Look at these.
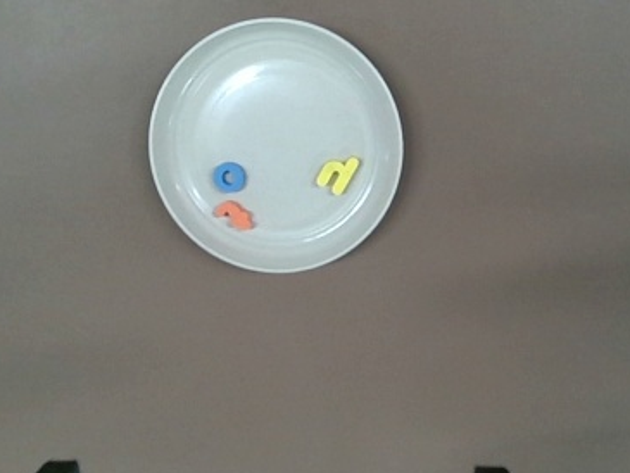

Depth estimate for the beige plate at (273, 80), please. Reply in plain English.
I'd estimate 52.5 centimeters.
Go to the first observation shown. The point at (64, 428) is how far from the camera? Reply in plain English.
The depth is 62.5 centimeters.
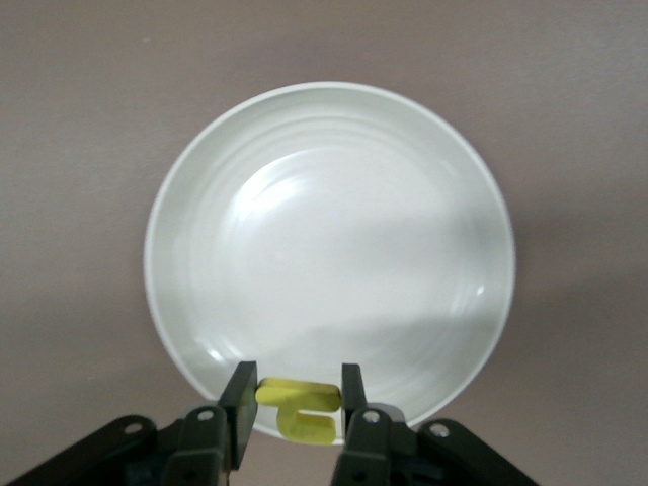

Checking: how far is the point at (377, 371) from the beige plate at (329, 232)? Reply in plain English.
Straight line: 8.9 centimeters.
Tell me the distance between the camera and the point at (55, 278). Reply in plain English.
Looks like 24.4 centimeters.
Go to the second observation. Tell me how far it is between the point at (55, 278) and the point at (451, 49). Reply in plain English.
roughly 27.4 centimeters
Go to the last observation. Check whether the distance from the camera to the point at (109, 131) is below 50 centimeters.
yes
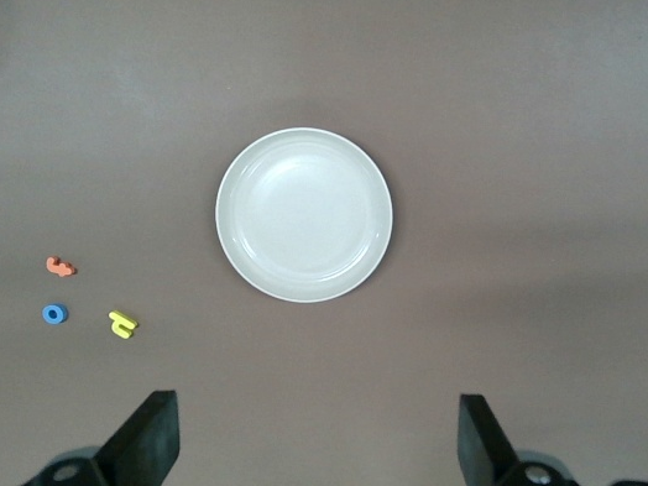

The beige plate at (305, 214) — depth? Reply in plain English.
About 55.8 centimeters from the camera.
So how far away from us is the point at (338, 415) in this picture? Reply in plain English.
The depth is 61.0 centimeters.
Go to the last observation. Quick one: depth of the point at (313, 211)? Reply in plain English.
Its depth is about 55.7 centimeters.
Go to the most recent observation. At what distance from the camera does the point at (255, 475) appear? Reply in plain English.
Roughly 63.6 centimeters from the viewpoint.
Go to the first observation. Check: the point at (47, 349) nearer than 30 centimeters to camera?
no
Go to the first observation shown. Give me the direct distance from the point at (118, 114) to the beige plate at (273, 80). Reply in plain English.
Straight line: 13.1 centimeters.
